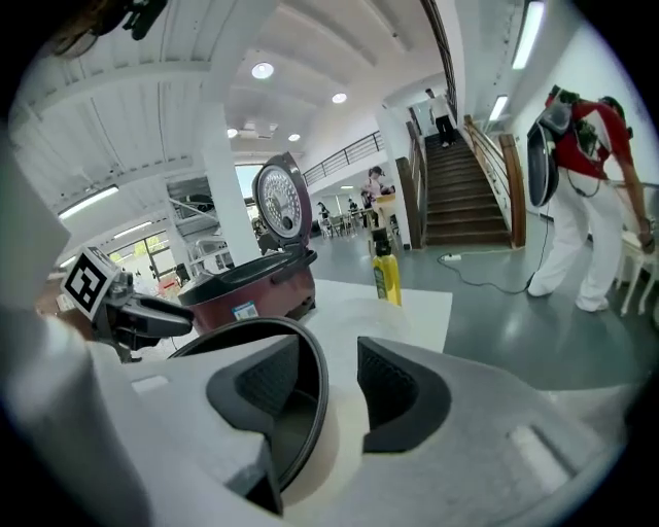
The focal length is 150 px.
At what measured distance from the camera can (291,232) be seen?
19.33 inches

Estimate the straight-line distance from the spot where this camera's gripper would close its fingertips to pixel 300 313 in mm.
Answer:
298

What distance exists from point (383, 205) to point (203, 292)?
8.179 ft

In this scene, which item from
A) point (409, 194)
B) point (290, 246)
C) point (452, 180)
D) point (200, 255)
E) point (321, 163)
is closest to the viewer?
point (290, 246)

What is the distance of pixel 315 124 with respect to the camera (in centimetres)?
539.1

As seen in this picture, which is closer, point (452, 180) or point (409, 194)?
point (409, 194)

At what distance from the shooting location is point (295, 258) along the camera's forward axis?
0.38m

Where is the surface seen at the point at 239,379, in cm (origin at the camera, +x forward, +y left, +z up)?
(5.2, 3.7, -5.2)

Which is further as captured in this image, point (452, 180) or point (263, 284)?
point (452, 180)

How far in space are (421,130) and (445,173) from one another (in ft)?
9.64

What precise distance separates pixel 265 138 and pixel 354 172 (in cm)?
385.9

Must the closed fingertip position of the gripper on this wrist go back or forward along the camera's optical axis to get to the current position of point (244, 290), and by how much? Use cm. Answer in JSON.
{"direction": "forward", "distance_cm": 17.3}

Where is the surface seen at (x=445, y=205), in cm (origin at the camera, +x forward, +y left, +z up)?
(210.7, -196.0, 88.8)

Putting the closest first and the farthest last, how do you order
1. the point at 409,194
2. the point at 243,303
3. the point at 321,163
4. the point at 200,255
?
the point at 243,303 < the point at 200,255 < the point at 409,194 < the point at 321,163

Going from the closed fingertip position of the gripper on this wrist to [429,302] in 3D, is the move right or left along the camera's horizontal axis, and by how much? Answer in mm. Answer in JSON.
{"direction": "right", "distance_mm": 270}

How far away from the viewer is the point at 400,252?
2.16 meters

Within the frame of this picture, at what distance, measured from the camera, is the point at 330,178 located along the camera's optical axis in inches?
244.42

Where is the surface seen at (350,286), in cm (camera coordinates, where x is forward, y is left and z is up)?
(53.8, -8.7, -9.6)

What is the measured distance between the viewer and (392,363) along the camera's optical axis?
0.07 metres

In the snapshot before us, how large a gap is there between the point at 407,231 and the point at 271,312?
88.28 inches

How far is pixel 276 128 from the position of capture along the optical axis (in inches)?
187.45

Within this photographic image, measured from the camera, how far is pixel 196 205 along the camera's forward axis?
4.041 ft

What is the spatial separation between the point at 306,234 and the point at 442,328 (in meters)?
0.41

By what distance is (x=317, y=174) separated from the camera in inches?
256.01

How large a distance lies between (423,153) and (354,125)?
307.8 cm

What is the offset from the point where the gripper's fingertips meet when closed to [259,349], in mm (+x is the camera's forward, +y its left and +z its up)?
(-31, 30, 3)

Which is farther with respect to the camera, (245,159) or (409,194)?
(245,159)
